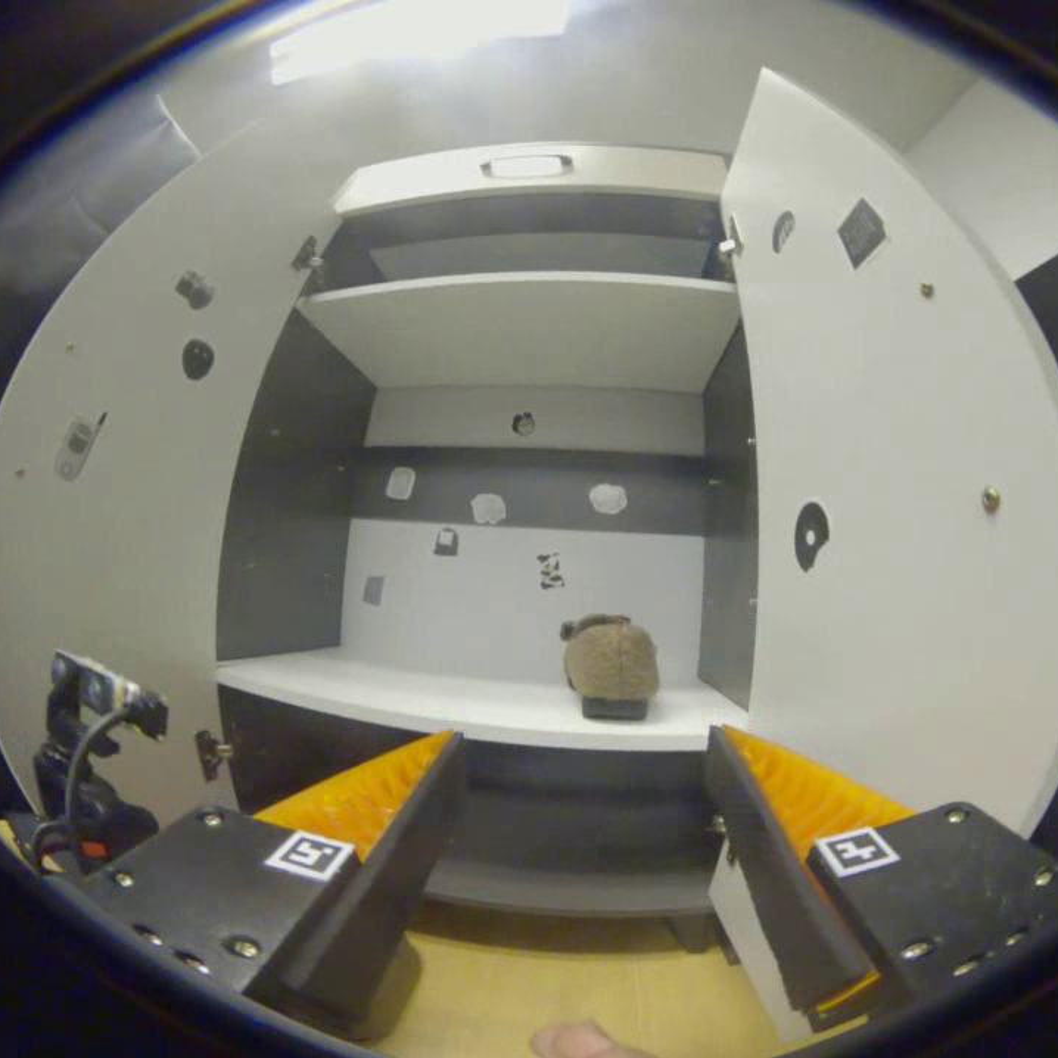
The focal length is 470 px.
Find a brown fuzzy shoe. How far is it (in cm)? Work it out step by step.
Location: (606, 646)
Edge pixels: (566, 673), (656, 662)
Apparent size = √((656 − 566)² + (673 − 662)²) = 91 px
Physical size ≈ 6.8 cm
Depth = focal length × physical size / apparent size = 470 × 6.8 / 91 = 35.1 cm
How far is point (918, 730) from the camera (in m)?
0.132
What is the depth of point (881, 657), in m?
0.169
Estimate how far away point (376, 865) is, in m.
0.064
